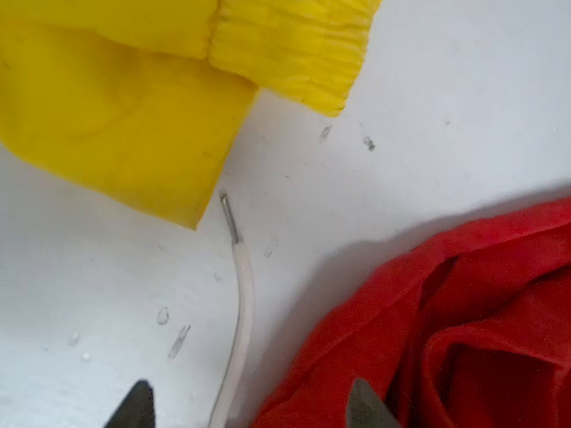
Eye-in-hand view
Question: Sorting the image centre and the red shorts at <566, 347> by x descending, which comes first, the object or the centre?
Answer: The object.

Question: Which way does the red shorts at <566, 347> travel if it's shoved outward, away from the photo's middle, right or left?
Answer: Right.

